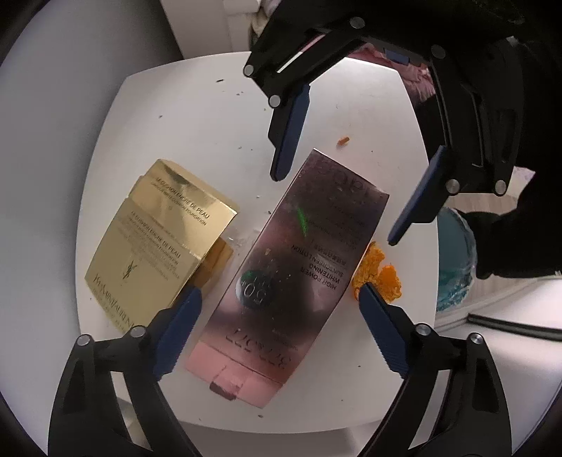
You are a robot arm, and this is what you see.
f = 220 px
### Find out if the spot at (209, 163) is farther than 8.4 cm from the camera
Yes.

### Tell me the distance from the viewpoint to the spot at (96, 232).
14.1 cm.

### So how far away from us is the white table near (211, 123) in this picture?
15.4 cm.

